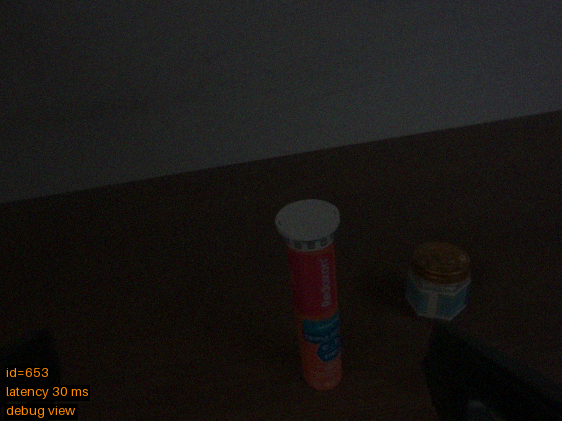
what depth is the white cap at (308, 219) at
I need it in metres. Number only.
0.201

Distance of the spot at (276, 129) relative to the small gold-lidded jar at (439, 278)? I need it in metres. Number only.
0.395

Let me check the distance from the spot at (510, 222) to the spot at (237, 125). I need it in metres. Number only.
0.391

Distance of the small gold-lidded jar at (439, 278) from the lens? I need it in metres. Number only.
0.284

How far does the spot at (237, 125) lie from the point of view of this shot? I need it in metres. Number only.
0.604

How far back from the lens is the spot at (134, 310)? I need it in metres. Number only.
0.355

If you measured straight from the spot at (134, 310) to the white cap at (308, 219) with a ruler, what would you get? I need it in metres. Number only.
0.238

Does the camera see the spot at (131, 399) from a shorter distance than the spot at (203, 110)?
yes

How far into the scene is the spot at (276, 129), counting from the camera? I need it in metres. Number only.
0.614

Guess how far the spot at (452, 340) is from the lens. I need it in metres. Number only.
0.088

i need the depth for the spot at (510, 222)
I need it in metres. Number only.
0.405

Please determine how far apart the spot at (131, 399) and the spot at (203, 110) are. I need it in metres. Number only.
0.434

